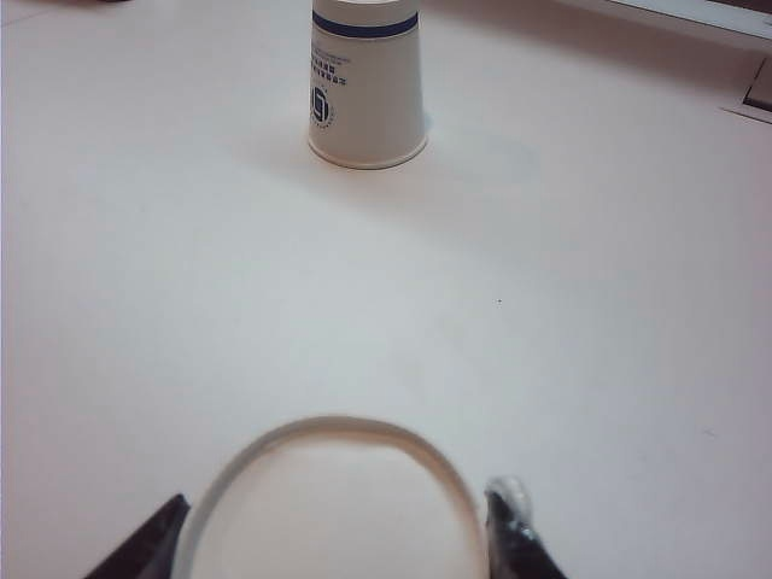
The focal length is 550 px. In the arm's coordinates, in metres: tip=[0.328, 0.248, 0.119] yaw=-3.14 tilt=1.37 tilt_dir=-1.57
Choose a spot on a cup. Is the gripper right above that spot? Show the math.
Cup: pixel (366, 57)
Where the gripper would land: (341, 502)
Error right in the image ≈ -0.012 m, after correcting for the viewing angle (in raw pixels, the point is right of the landing spot)
Error up in the image ≈ 0.242 m
Image right, in the arm's axes = (cos(yaw), sin(yaw)) = (cos(-3.14), sin(-3.14)) = (-1.000, -0.002)
Image up, in the arm's axes = (-sin(yaw), cos(yaw)) = (0.002, -1.000)
Move = error right × image right + error up × image up = -0.012 × (-1.000, -0.002) + 0.242 × (0.002, -1.000) = (0.012, -0.242) m
Goal = tip + move = (0.328, 0.248) + (0.012, -0.242) = (0.340, 0.006) m
Distance to move = √(0.012² + (-0.242)²) = 0.242 m
Lined up (within 0.02 m)? 0.242 ≥ 0.02, so no
